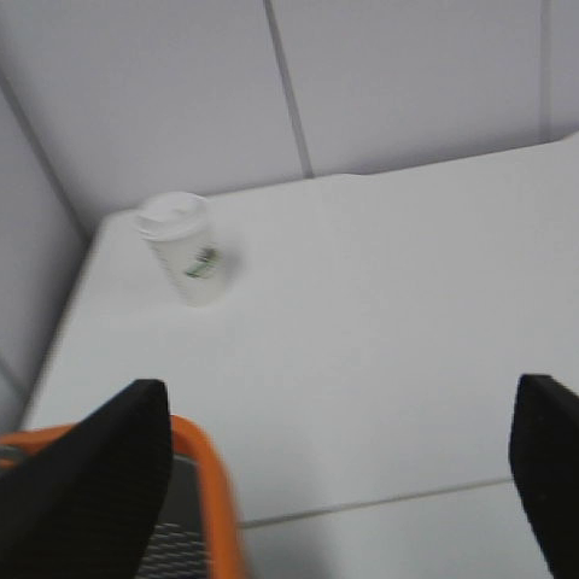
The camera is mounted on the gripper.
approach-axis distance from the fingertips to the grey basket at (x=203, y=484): 0.137 meters
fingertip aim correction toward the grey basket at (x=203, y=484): Left 0.065 meters; down 0.135 meters
